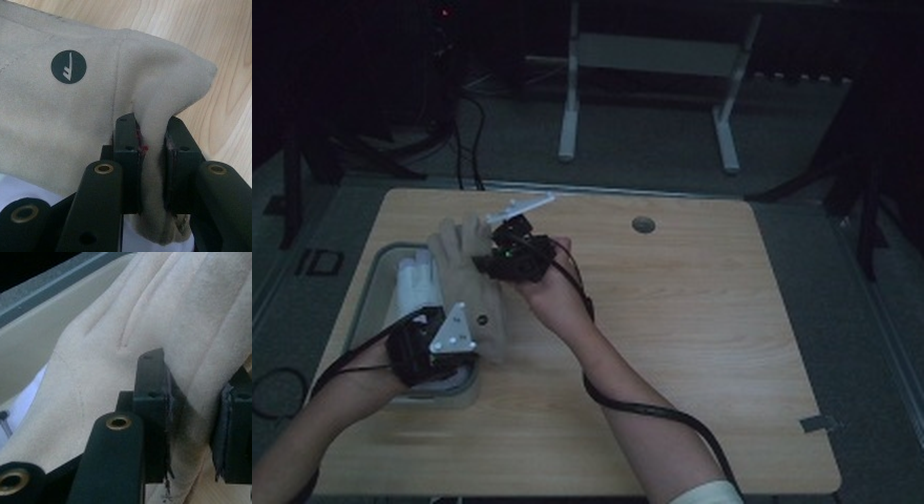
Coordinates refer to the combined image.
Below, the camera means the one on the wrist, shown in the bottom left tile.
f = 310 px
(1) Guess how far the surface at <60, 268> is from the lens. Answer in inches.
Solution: approx. 56in
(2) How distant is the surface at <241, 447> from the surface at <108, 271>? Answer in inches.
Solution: approx. 10in
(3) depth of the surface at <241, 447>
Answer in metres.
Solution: approx. 0.08m
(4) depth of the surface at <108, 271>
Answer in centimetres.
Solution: approx. 29cm
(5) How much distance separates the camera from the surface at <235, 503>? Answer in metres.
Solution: approx. 0.23m
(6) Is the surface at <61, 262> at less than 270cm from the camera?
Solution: yes
